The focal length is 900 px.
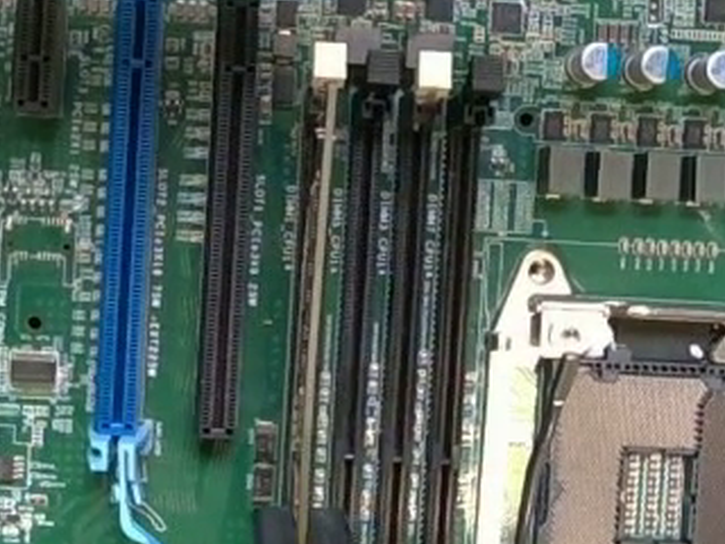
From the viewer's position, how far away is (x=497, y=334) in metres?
0.201

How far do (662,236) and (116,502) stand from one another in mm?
130

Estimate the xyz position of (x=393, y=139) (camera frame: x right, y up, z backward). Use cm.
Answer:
(0.6, 2.8, -19.2)

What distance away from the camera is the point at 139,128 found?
179mm

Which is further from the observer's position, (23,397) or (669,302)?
(669,302)

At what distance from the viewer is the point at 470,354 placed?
7.91 inches

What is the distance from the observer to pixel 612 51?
19.3 cm

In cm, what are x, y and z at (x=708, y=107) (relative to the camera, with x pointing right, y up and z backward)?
(7.5, 3.6, -20.5)

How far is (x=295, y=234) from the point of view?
19.2 centimetres

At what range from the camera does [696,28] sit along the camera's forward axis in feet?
0.665

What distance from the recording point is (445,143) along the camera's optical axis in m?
0.194

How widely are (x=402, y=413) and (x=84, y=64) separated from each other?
3.99 inches

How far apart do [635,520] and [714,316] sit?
4.8 centimetres

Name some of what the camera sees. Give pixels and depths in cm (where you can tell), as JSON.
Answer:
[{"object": "ram", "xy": [313, 318]}, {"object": "open CPU socket", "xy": [655, 486], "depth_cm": 20.9}, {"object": "white end clip", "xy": [331, 62], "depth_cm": 17.2}]

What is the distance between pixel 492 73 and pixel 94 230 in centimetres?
8.8

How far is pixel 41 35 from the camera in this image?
17.4 centimetres

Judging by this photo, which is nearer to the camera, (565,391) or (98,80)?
(98,80)
